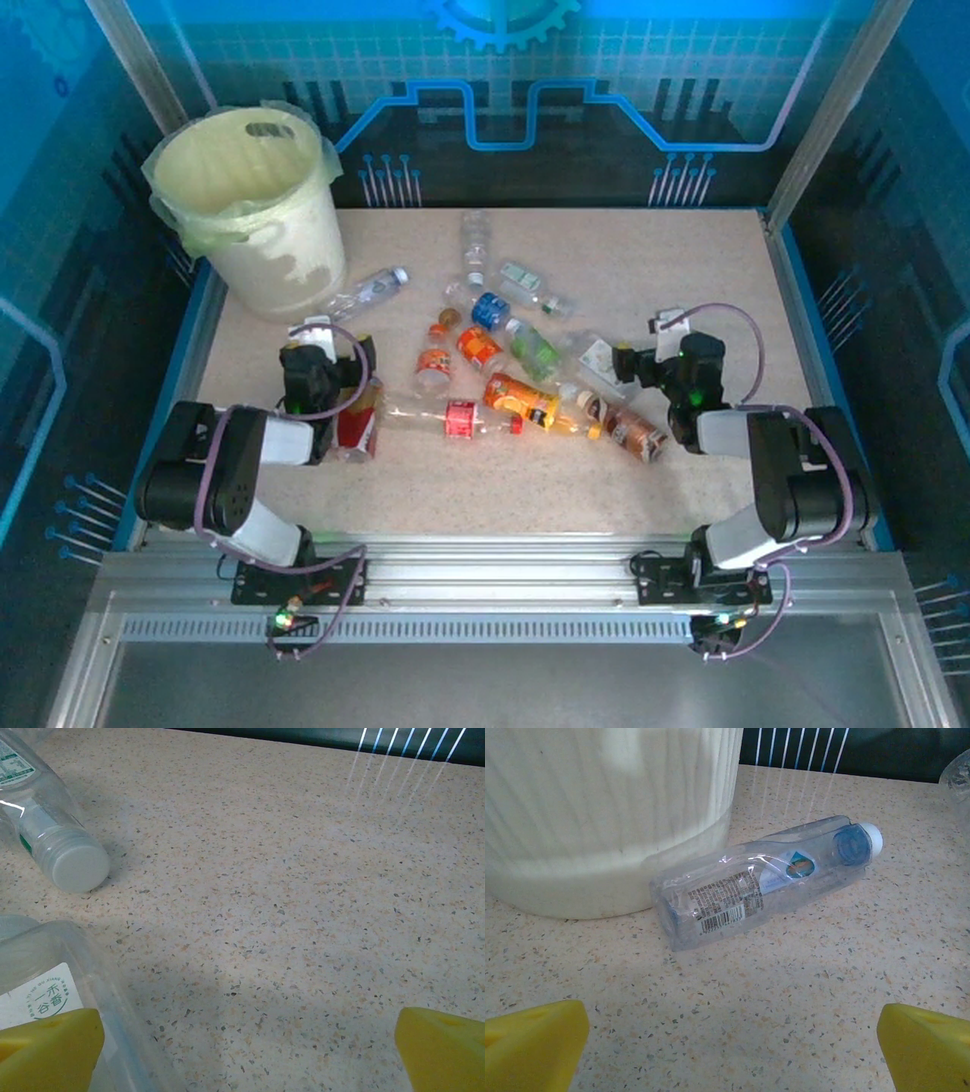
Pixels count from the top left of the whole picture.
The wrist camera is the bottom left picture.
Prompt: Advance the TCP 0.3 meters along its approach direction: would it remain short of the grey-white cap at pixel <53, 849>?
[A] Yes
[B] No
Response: [B] No

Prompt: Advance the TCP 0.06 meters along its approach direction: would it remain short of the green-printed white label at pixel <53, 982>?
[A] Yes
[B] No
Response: [B] No

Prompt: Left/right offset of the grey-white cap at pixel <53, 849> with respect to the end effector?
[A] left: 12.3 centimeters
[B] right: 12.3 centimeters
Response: [A] left: 12.3 centimeters

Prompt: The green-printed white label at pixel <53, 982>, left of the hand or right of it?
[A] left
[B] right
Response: [A] left

